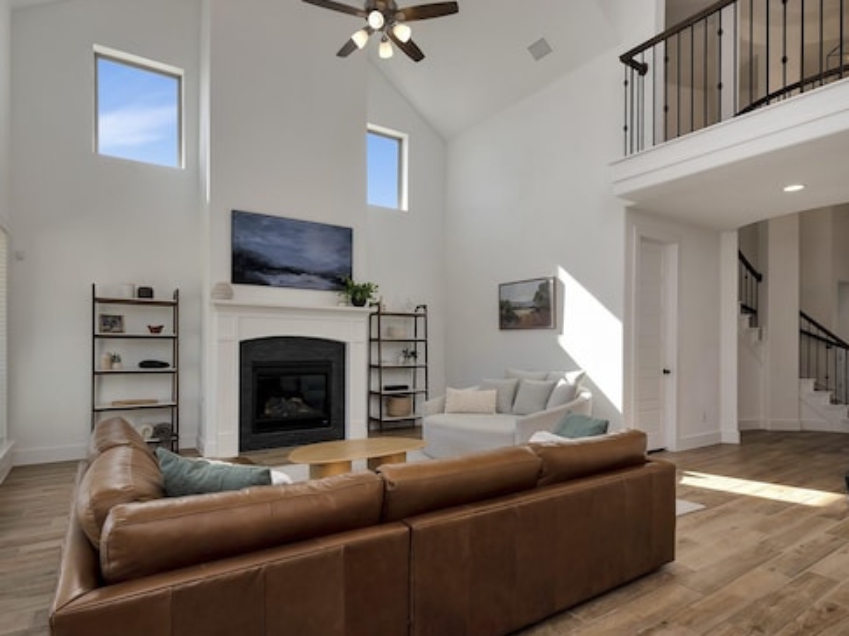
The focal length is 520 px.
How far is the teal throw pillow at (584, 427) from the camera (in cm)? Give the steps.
Opposite edges: (556, 425), (608, 428)
Real span ≈ 29.9 cm
Span in the image = √((608 − 556)² + (428 − 425)²) = 52 px
Distance = focal length × real span ÷ span in the image = 520 × 29.9 ÷ 52 = 299.0 cm
